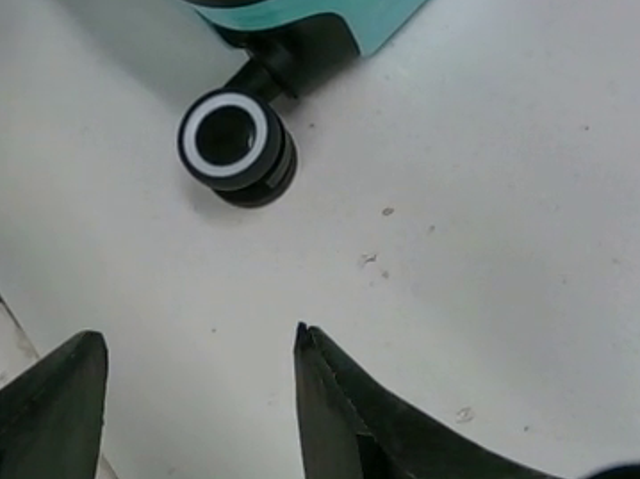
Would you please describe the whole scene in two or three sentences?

The camera looks down at a pale, whitish surface with scattered specks and small marks. Near the top is a partly visible teal and black object, with a round black part bearing a light ring. Dark gripper fingers reach in from the bottom of the view.

The point near x=236, y=141 — depth? [m]

roughly 0.359 metres

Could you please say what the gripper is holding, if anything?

Nothing; it appears empty.

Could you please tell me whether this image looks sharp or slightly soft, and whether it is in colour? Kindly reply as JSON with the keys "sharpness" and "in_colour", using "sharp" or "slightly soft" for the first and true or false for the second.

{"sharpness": "slightly soft", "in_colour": true}

